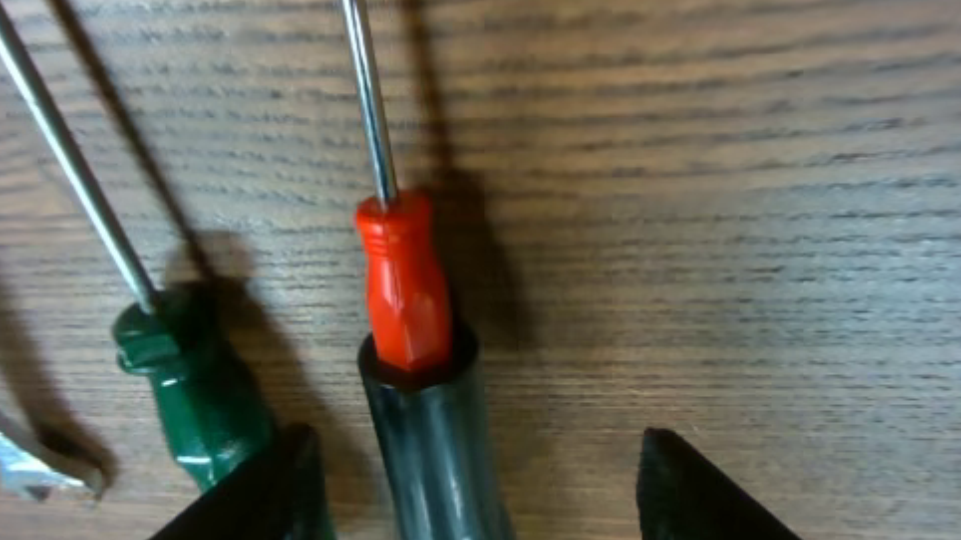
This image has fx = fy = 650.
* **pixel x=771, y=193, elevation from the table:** 0.0 cm
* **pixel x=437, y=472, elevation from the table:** 2.0 cm
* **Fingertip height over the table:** 1.8 cm
